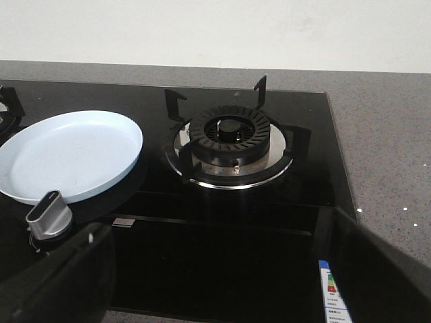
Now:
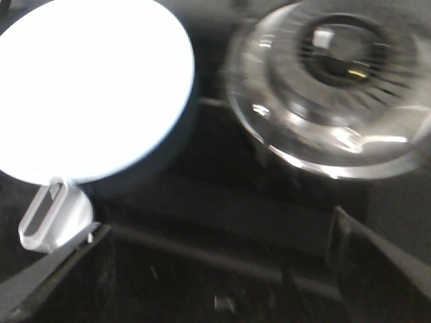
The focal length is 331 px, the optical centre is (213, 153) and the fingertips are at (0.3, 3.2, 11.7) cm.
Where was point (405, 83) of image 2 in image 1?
[266, 134]
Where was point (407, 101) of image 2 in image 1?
[269, 145]
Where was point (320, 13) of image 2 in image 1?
[215, 115]
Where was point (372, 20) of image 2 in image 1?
[244, 116]
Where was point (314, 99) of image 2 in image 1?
[214, 148]
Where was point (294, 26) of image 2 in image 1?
[201, 120]
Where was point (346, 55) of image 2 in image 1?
[231, 129]
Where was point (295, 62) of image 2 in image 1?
[204, 134]
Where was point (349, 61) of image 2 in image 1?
[233, 132]
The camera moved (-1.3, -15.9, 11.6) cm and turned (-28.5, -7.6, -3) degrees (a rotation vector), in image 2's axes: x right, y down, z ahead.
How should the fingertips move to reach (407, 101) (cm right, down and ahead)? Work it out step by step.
In image 1: (269, 145)
Lens distortion: small
With the camera's turn undone = (269, 145) rotated by (28.5, 7.6, 3) degrees = (334, -36)
Shift in y = -36 - 101 = -137 px
Pixels from centre = -36 - 153 = -189 px
Depth = (focal length * move down - pixels from centre * move ahead) / shift = (331 * (-15.9) - (-189) * 11.6) / (-137) = (-5262.9 - (-2192.4)) / (-137) = -3070.5 / (-137) = 22.4 cm
Right of the camera = (x - centre x) * depth / focal length = (407 - 213) * 22.4 / 331 = 13.1 cm
Down from the camera = (y - centre y) * depth / focal length = (101 - 153) * 22.4 / 331 = -3.5 cm
From the fingertips = (right, down, depth) - fingertips = (13.1, -3.5, 22.4) - (0.3, 3.2, 11.7) = (12.8, -6.7, 10.7) cm
Between the fingers? no
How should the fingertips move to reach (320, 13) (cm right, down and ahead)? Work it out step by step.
In image 1: (215, 115)
Lens distortion: small
With the camera's turn undone = (215, 115) rotated by (28.5, 7.6, 3) degrees = (273, -80)
Shift in y = -80 - 13 = -93 px
Pixels from centre = -80 - 153 = -233 px
Depth = (focal length * move down - pixels from centre * move ahead) / shift = (331 * (-15.9) - (-233) * 11.6) / (-93) = (-5262.9 - (-2702.8)) / (-93) = -2560.1 / (-93) = 27.5 cm
Right of the camera ≈ 8.8 cm
Down from the camera ≈ -11.5 cm
From the fingertips = (right, down, depth) - fingertips = (8.8, -11.5, 27.5) - (0.3, 3.2, 11.7) = (8.5, -14.7, 15.8) cm
Between the fingers? no
